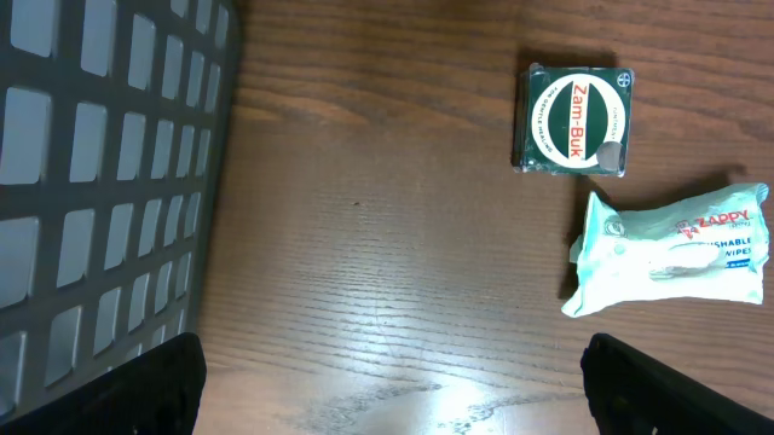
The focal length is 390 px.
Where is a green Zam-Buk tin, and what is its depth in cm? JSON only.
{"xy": [573, 108], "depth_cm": 23.3}
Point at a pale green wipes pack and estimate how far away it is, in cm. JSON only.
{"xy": [683, 249], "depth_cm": 22.5}
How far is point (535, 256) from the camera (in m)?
0.267
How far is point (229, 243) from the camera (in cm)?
27.9
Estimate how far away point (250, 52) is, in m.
0.265
